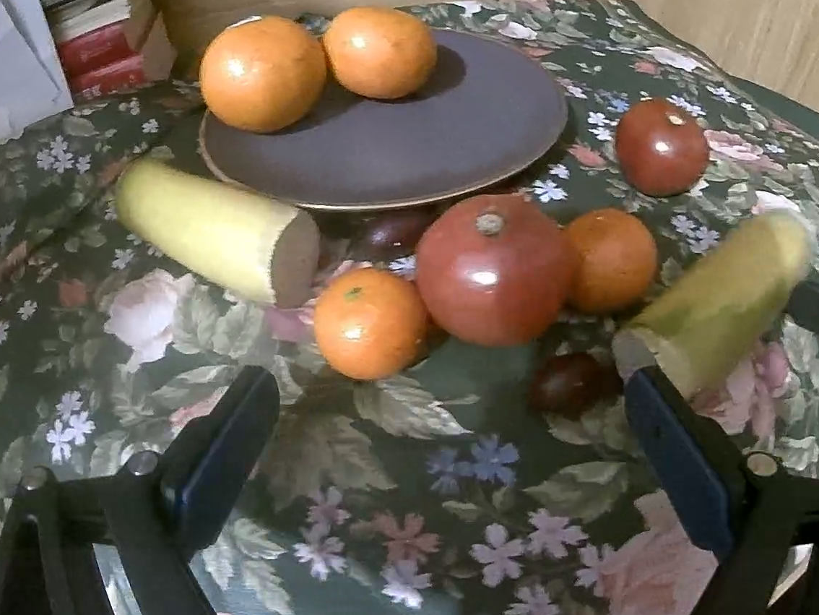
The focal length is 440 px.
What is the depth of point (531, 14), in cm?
38.1
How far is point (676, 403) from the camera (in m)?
0.085
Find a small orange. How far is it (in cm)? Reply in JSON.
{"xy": [370, 322], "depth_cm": 12.0}
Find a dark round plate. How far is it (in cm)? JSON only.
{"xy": [487, 113], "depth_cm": 23.6}
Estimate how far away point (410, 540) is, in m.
0.095
